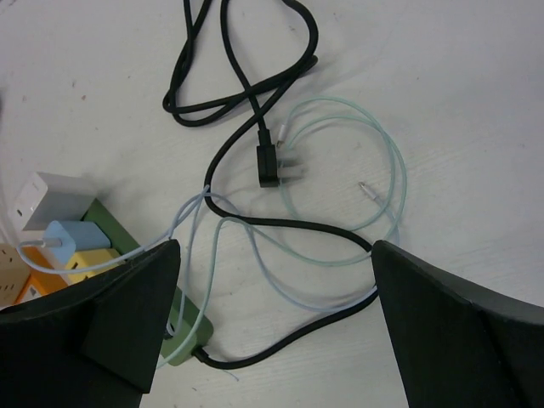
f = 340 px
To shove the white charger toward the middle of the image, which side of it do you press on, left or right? left
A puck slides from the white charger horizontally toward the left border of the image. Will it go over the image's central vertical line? no
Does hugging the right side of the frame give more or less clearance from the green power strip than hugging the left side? more
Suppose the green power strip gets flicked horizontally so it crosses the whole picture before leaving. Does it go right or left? right
